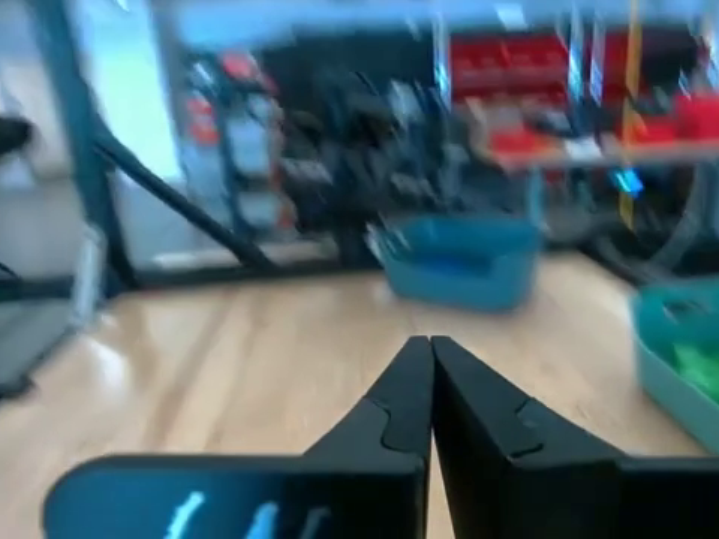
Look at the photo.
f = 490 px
Pixel 566,39 appears at a camera distance of 3.583 m.
The z-distance from the camera to pixel 80,69 is 0.647 m.
Looking at pixel 232,202 and pixel 490,71, the one further back is pixel 490,71.
Of pixel 119,337 and pixel 162,418, the more remote from the camera is pixel 119,337.
Pixel 42,407 lies at roughly 0.458 m from the camera.
The direct distance between pixel 162,418 and pixel 566,39 works out to 4.061 m.
